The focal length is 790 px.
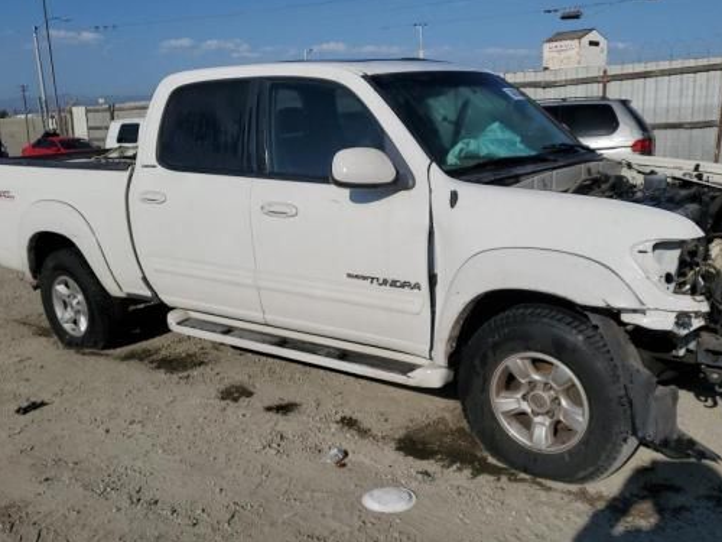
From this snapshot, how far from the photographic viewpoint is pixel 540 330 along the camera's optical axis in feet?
11.9

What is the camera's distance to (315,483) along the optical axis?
12.9 feet

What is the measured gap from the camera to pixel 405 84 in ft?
14.3

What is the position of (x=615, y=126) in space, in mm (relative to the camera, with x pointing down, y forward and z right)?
(-1966, 10709, 3470)

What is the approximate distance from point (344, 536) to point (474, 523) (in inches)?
22.7

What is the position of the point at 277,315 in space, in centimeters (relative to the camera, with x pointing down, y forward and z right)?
(27, 471, -49)

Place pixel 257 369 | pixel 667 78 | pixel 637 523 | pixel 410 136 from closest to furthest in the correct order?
pixel 637 523 < pixel 410 136 < pixel 257 369 < pixel 667 78

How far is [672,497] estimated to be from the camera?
359 centimetres

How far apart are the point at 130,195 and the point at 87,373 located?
4.64ft

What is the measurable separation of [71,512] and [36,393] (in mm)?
1878

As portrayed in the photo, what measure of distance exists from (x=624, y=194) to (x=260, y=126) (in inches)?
82.1

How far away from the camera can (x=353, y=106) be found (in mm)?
4256

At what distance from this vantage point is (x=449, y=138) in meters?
4.20

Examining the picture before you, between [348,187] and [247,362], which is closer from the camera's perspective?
[348,187]

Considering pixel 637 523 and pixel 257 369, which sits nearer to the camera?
pixel 637 523

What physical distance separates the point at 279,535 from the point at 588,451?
4.74 ft

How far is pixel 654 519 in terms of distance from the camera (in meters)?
3.41

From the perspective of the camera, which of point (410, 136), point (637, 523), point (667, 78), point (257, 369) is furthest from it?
point (667, 78)

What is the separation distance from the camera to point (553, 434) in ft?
12.3

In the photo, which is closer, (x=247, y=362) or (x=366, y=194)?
(x=366, y=194)

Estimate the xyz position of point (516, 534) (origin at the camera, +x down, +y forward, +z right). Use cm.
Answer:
(113, 335, 67)

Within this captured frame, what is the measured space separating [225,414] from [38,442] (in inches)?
41.9

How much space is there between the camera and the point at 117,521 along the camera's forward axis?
3.65 metres
